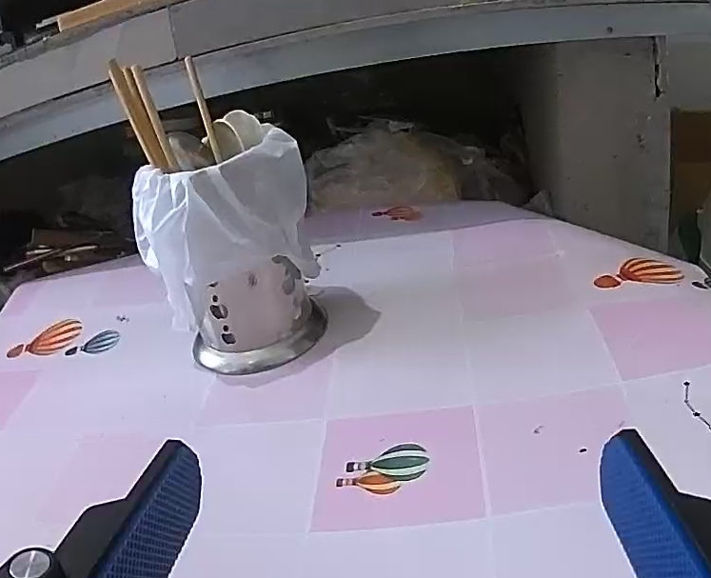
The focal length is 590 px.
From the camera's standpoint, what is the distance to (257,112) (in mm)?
1025

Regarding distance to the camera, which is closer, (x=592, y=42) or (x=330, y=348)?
(x=330, y=348)

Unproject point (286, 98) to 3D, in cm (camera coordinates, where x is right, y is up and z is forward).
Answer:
(-12.8, 34.8, 103.0)

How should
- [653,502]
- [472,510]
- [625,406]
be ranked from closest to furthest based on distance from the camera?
[653,502] → [472,510] → [625,406]

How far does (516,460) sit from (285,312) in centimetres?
22.0

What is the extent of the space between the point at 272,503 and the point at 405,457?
85mm

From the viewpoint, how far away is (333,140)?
101.0cm

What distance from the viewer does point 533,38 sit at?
21.43 inches

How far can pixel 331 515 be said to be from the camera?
313 millimetres

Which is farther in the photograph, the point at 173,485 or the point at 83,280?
the point at 83,280

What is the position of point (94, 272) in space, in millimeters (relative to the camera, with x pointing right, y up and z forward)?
(-328, 20, 684)

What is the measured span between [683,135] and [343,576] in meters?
1.137

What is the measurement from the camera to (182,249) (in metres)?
0.397

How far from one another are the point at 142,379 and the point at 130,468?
114 millimetres

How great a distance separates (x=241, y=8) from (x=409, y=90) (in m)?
0.559

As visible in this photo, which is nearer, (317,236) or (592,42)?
(592,42)

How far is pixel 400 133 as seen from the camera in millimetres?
749

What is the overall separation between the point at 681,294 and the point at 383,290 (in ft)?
0.870

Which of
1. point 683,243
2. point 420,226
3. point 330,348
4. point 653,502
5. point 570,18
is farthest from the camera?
point 683,243

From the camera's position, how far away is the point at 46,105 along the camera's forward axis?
55.7 centimetres

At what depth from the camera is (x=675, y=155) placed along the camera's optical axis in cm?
106.9

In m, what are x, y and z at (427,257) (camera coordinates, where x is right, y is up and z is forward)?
(0.071, 0.031, 0.575)

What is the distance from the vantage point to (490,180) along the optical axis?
0.795 m
